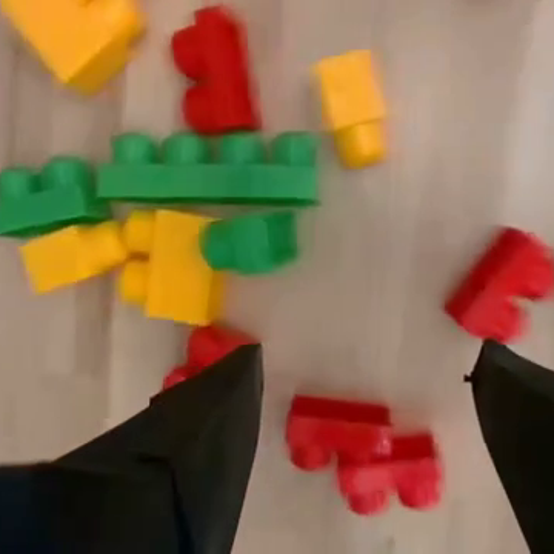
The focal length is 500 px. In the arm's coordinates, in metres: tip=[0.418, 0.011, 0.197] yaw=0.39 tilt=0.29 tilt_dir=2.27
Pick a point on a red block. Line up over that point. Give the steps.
Red block: pixel (360, 448)
Where the gripper would land: (368, 281)
Offset right in the picture ≈ -0.003 m
Offset up in the picture ≈ -0.095 m
Picture right, in the arm's axes = (cos(yaw), sin(yaw)) = (cos(0.39), sin(0.39)) = (0.925, 0.380)
Picture up, in the arm's axes = (-sin(yaw), cos(yaw)) = (-0.380, 0.925)
Move = offset right · picture right + offset up · picture up = -0.003 · (0.925, 0.380) + (-0.095) · (-0.380, 0.925) = (0.033, -0.089) m
Goal = tip + move = (0.418, 0.011) + (0.033, -0.089) = (0.451, -0.078) m
Length of the move = √(0.033² + (-0.089)²) = 0.095 m
Already lined up (within 0.02 m)? 0.095 ≥ 0.02, so no
